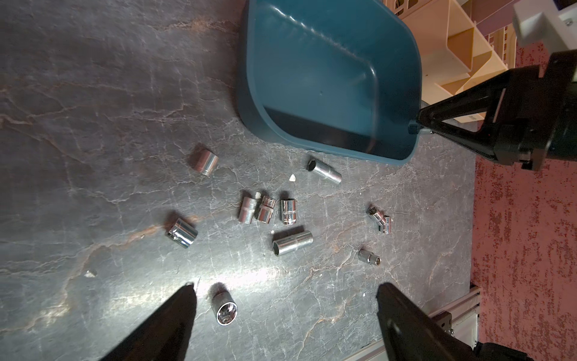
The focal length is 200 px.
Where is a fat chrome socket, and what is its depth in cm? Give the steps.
Position in the image: (181, 233)
Edges: (172, 226), (193, 241)
Apparent span = sqrt((193 - 172)**2 + (241 - 226)**2) = 26 px
True span ~ 2.0 cm
Distance from the camera = focal length * true span / apparent span = 200 * 2.0 / 26 = 15.4 cm
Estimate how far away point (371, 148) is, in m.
0.308
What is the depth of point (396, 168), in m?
0.360
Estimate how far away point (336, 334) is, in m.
0.286
